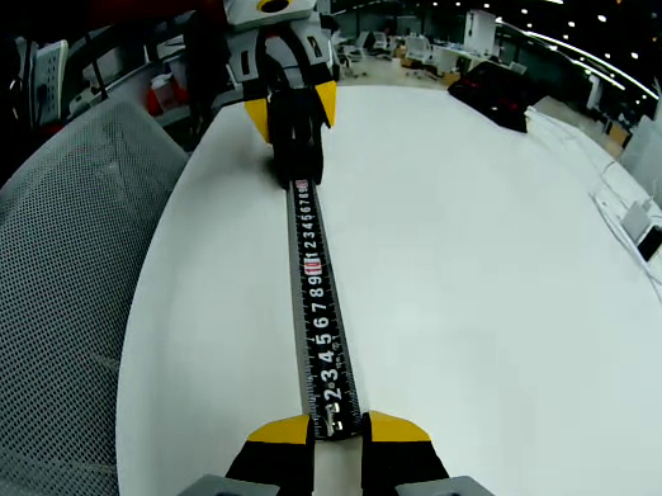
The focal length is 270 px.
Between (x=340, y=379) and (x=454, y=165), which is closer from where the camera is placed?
(x=340, y=379)

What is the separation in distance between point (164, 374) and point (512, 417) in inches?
8.21

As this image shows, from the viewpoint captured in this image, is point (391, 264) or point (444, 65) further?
point (444, 65)

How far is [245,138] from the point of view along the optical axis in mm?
342

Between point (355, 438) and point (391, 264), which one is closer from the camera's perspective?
point (355, 438)

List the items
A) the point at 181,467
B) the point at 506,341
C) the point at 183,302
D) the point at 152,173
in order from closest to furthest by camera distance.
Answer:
the point at 181,467 → the point at 506,341 → the point at 183,302 → the point at 152,173

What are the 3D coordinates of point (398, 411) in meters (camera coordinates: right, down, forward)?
(0.034, 0.082, 0.114)

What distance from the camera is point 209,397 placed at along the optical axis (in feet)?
0.395

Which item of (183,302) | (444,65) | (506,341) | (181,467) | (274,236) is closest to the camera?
(181,467)

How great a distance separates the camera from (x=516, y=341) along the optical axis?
0.133 metres

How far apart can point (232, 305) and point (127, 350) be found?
0.289 ft

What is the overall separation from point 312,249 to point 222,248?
0.227 feet

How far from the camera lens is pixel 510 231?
7.73 inches

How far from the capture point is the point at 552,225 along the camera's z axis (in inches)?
8.01

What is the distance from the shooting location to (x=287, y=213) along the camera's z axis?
0.713 ft

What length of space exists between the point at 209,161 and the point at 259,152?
63 millimetres

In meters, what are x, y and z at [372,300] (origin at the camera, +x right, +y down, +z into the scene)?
(0.025, 0.031, 0.159)

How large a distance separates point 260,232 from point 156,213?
0.165 metres

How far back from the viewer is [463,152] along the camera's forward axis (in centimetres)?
28.1

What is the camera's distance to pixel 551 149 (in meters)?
0.334

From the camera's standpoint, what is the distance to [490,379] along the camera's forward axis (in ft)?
0.394

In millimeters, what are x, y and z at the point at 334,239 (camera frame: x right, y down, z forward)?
(2, -6, 193)

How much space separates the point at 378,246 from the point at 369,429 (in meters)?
0.125
